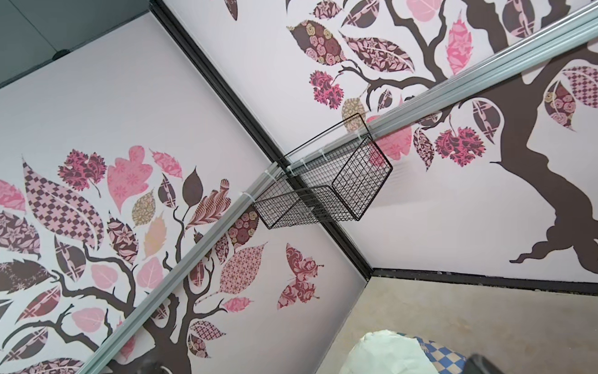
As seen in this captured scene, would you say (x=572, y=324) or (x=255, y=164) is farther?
(x=255, y=164)

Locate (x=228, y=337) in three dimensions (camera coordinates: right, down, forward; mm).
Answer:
(-180, 363, 786)

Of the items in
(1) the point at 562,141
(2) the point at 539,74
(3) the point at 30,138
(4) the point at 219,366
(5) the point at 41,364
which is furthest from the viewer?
(4) the point at 219,366

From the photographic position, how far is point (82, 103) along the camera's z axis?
702 millimetres

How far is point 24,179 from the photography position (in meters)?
0.63

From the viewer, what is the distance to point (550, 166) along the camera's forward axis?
47.3cm

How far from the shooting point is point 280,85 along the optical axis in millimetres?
737

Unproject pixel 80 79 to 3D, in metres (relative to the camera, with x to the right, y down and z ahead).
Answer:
(-0.477, -0.218, 0.707)

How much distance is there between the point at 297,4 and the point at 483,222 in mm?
545

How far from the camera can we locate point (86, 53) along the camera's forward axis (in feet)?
2.36

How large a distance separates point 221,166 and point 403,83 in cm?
50.8

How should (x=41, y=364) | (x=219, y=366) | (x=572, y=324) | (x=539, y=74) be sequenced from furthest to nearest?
(x=219, y=366) > (x=41, y=364) > (x=572, y=324) > (x=539, y=74)

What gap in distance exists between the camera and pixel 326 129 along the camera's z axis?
2.406ft

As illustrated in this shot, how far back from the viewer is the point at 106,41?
744mm

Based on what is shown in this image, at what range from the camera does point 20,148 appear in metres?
0.64

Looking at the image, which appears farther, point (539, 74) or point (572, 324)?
point (572, 324)

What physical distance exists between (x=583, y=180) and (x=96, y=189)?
0.91 meters

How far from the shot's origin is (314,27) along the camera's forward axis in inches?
22.91

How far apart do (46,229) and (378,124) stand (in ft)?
2.26

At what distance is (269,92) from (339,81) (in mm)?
216

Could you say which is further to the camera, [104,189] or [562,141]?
[104,189]

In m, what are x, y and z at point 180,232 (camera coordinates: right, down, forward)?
(-0.289, 0.105, 0.765)

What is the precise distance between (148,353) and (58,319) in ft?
0.62
